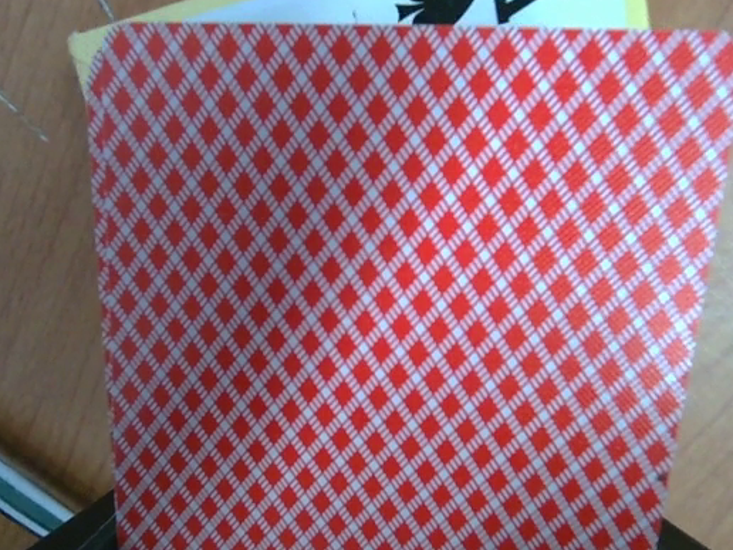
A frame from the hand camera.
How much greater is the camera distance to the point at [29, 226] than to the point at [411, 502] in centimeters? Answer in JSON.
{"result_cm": 6.2}
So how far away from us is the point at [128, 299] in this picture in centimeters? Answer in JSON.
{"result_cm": 6.2}
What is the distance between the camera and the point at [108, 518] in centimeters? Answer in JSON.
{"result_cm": 6.9}
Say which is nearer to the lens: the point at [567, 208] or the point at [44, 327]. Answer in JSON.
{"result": "point at [567, 208]"}
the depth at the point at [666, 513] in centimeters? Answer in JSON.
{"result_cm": 11.6}
